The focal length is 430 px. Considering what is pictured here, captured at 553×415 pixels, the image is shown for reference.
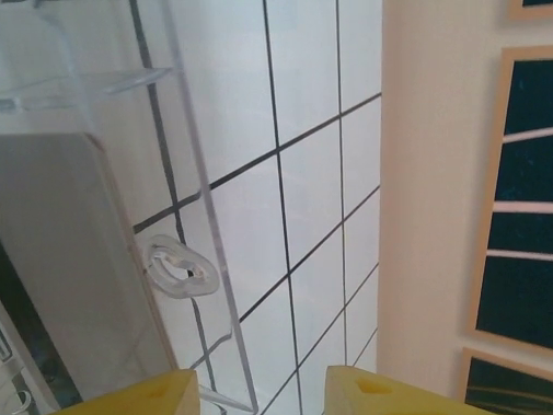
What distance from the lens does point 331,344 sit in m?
0.437

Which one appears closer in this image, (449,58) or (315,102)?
(315,102)

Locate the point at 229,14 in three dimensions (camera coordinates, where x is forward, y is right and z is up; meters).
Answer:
(0.236, -0.026, 0.103)

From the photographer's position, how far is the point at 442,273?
1.692 feet

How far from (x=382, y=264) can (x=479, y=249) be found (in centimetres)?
10.8

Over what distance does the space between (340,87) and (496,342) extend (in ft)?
1.205

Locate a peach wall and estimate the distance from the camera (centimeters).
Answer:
[439,181], 47.6 centimeters

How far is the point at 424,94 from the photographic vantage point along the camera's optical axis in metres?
0.449

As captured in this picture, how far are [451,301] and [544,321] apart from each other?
0.095 metres

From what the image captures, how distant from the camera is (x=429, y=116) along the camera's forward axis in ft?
1.494

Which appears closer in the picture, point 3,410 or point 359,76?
point 3,410

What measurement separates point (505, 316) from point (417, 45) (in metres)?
0.316

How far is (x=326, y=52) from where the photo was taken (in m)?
0.335

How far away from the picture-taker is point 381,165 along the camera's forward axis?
0.479 m

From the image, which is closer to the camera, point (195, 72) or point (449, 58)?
point (195, 72)

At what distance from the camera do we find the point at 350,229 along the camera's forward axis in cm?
43.3

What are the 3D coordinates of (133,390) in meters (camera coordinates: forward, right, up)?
(0.076, -0.026, -0.034)

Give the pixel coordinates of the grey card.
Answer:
(45,238)

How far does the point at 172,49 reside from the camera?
20.6cm
